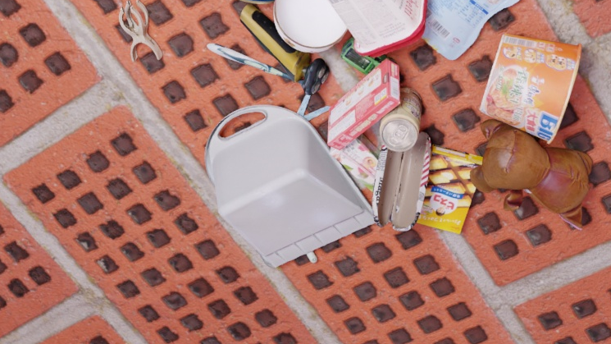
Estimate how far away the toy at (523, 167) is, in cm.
115.7
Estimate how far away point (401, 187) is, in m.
1.130
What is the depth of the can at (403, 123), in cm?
114.3
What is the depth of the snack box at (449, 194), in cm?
123.6
